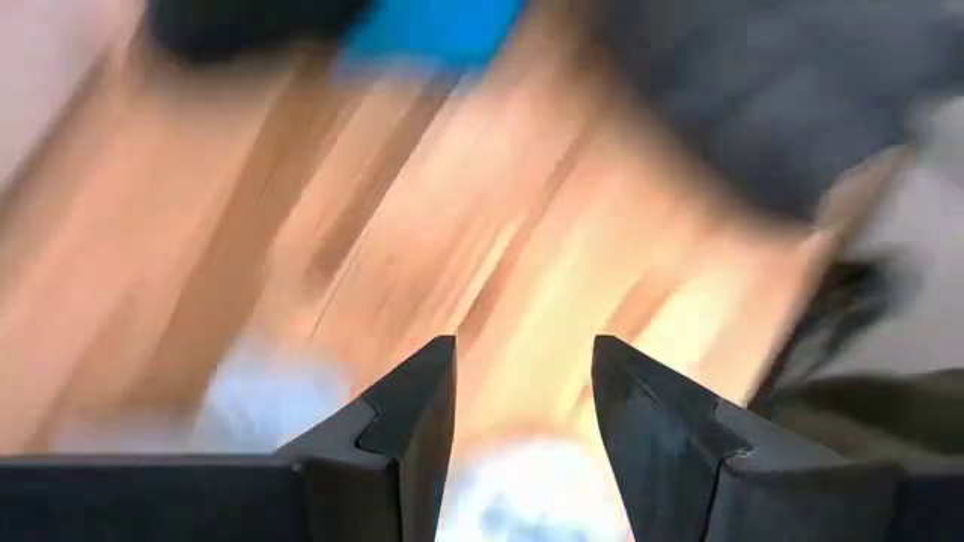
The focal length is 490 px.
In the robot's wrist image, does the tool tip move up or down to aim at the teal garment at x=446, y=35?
Up
